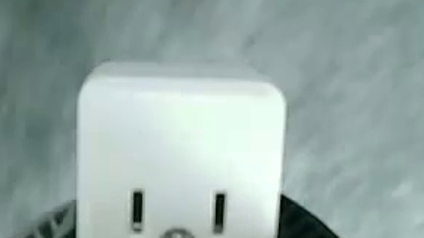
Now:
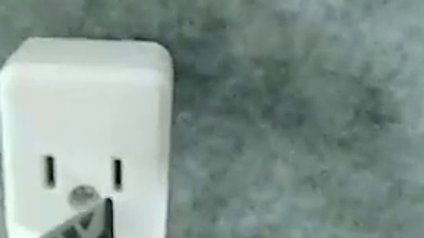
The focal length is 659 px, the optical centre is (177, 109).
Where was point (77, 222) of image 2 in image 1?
on the gripper
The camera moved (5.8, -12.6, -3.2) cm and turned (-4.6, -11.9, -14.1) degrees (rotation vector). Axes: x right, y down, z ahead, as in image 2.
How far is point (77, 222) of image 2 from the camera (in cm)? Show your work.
Same point in image 1: it moves with the camera, so can't triangulate
Depth ≈ 11.8 cm
